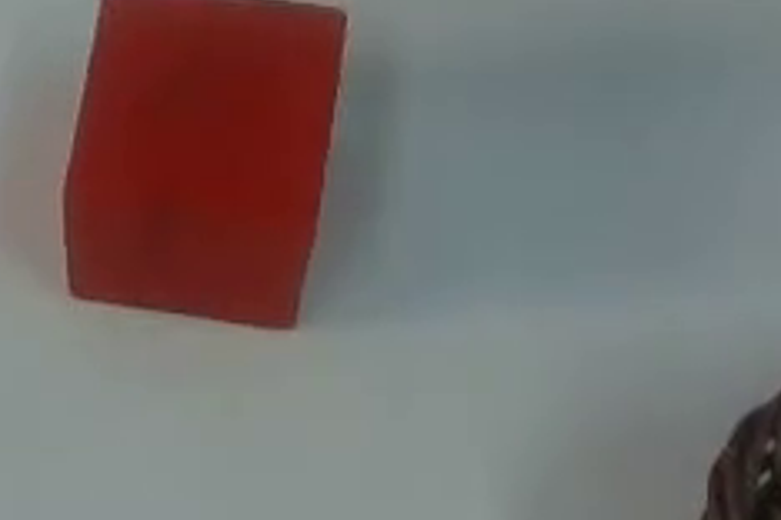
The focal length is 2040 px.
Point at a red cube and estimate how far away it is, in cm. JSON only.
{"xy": [198, 148], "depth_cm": 38.7}
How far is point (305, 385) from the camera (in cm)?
42.2
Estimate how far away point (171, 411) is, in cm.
42.0
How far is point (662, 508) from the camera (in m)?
0.411
